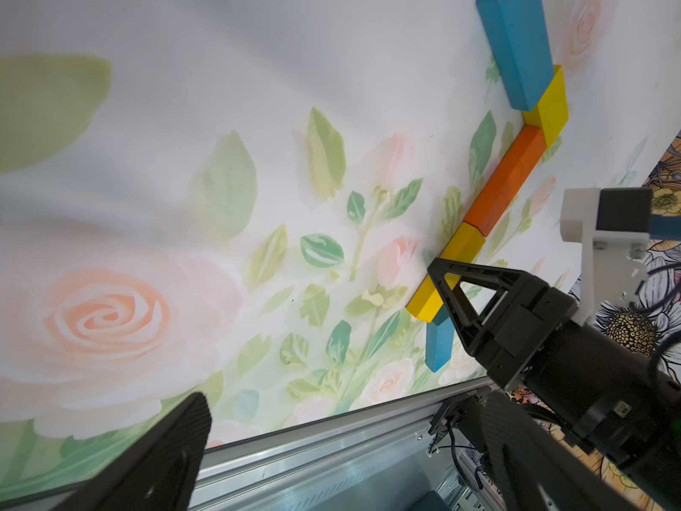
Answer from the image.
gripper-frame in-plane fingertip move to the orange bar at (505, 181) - right: 125 millimetres, up: 29 millimetres
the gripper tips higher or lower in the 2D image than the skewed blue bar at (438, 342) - lower
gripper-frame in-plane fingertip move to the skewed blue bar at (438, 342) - right: 91 millimetres, down: 130 millimetres
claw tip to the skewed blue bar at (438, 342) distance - 227 millimetres
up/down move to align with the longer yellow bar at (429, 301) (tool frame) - down: 61 millimetres
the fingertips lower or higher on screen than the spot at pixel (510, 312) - lower
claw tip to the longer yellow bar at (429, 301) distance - 165 millimetres
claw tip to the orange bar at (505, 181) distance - 210 millimetres
